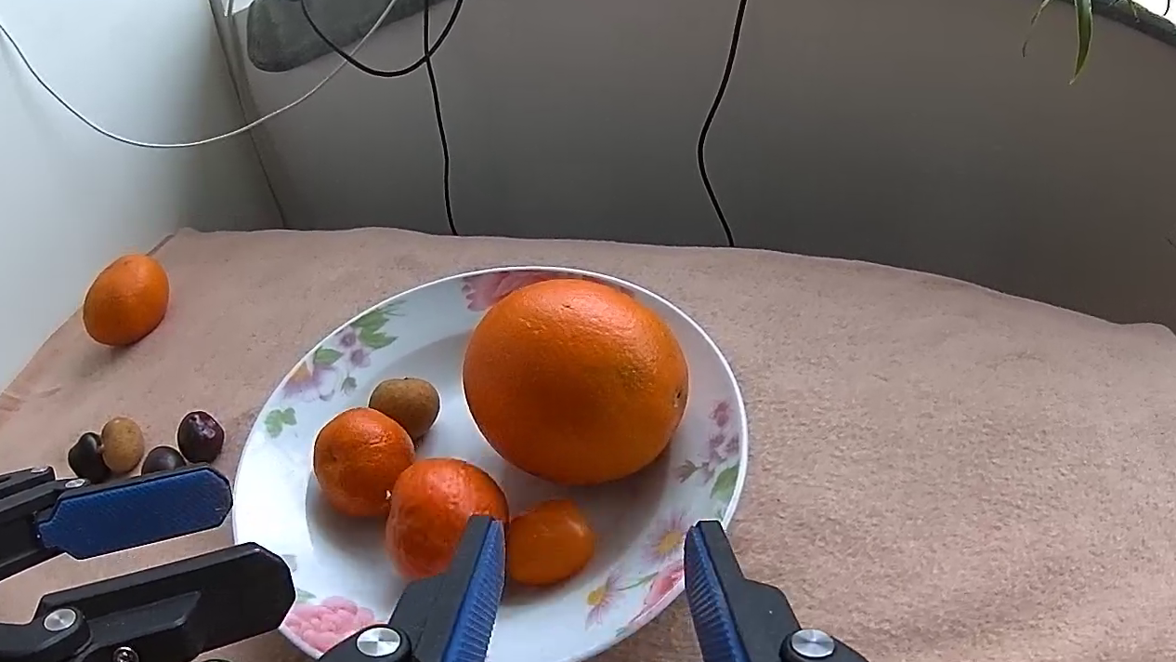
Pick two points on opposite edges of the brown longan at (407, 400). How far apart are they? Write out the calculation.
Physical span ~ 2.5 cm
Edges: (382, 381), (434, 421)
Span in the image = sqrt((434 - 382)**2 + (421 - 381)**2) = 66 px
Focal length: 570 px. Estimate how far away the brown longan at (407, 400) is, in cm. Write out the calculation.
Depth = focal length * physical span / span in the image = 570 * 2.5 / 66 = 21.6 cm
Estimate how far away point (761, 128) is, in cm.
36.4
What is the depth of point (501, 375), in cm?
16.7
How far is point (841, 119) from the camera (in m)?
0.340
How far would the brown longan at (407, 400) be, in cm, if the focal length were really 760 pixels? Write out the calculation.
Depth = focal length * physical span / span in the image = 760 * 2.5 / 66 = 28.8 cm
